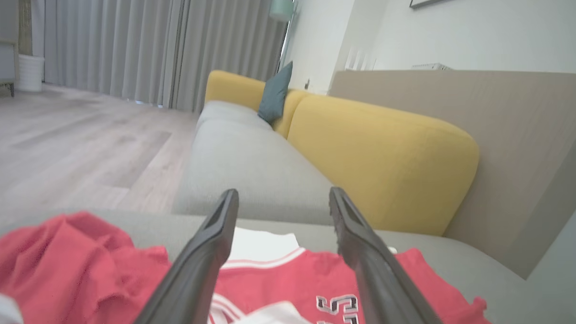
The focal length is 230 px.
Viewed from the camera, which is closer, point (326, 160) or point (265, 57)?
point (326, 160)

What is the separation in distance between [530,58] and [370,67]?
3.614ft

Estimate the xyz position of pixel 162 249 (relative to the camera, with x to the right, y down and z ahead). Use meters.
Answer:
(-0.169, 0.117, 0.301)

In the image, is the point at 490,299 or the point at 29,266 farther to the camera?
the point at 490,299

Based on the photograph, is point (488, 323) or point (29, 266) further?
point (488, 323)

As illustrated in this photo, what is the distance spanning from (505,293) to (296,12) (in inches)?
143.97

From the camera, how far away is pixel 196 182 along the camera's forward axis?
64.7 cm

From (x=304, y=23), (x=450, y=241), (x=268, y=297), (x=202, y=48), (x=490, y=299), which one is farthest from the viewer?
(x=202, y=48)

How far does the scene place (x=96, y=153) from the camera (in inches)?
54.74

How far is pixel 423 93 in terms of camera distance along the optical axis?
1.059 meters

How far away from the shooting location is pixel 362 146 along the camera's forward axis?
87.6 centimetres

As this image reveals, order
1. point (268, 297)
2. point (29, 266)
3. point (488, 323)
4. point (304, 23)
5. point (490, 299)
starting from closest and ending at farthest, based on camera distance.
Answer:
point (29, 266)
point (268, 297)
point (488, 323)
point (490, 299)
point (304, 23)

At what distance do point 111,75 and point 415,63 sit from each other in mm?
3563

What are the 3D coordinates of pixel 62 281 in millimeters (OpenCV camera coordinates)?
(-205, 108, 191)

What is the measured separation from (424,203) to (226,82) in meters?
2.526

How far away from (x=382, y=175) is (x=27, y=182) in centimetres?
146.1

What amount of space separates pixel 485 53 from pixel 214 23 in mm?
3208

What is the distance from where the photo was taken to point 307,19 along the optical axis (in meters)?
2.726

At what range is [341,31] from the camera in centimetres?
186.6

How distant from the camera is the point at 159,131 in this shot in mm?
2162

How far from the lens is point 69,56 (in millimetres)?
2847

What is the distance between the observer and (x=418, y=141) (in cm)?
68.8

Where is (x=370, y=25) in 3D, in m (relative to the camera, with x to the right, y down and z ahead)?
(0.633, -1.049, 1.842)
